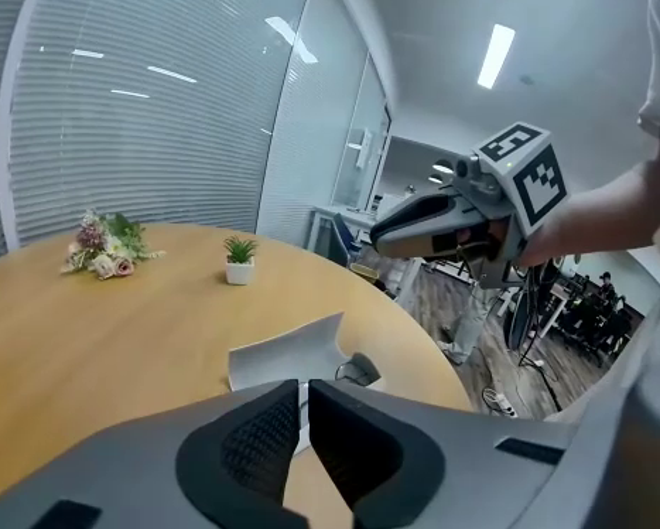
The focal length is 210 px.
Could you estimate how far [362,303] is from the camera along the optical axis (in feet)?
1.548

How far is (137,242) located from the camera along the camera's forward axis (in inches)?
13.88

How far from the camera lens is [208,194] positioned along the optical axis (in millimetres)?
853

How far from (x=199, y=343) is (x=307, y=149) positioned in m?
1.569

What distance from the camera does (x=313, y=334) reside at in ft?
0.874

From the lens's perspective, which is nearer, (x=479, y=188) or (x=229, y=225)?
(x=479, y=188)

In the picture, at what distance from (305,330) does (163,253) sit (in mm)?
403

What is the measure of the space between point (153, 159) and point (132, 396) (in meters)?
0.794

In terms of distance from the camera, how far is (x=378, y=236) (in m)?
0.220

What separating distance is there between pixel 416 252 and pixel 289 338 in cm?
16.9

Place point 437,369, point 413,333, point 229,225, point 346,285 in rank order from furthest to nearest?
point 229,225 > point 346,285 > point 413,333 > point 437,369

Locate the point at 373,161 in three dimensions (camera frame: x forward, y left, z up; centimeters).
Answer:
(332.9, -73.5, 166.7)

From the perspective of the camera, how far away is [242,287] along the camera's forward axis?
389mm

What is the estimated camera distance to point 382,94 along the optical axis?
259.7 cm

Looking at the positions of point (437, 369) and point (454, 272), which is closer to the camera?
point (437, 369)

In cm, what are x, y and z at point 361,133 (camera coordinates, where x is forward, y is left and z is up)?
(236.8, -40.0, 156.2)

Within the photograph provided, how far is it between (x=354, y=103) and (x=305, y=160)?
104.4cm

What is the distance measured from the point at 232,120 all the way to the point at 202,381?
1060 mm

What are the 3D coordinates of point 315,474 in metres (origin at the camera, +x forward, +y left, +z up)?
(0.140, 0.006, -0.187)

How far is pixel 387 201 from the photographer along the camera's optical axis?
1936 mm

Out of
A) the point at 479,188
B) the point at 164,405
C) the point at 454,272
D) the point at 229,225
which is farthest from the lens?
the point at 454,272

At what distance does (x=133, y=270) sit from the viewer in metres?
0.316

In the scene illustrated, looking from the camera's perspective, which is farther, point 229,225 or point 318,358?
point 229,225
